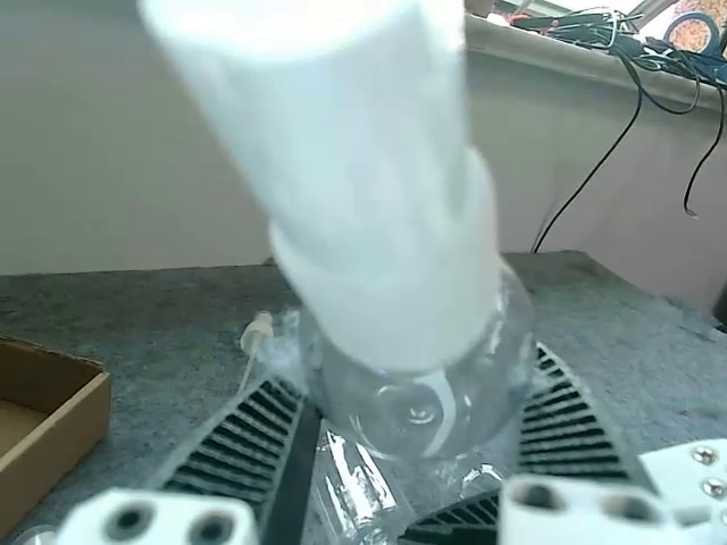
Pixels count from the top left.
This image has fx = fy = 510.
distance from camera to point (186, 372)	34.9 cm
distance point (17, 172) to point (38, 475)	25.3 cm
larger camera distance point (38, 475) or point (199, 161)	Point (199, 161)
point (509, 391)–point (281, 287) distance	39.9 cm
distance from camera to point (281, 287)	48.4 cm
point (17, 172) distance from viewpoint	38.7 cm
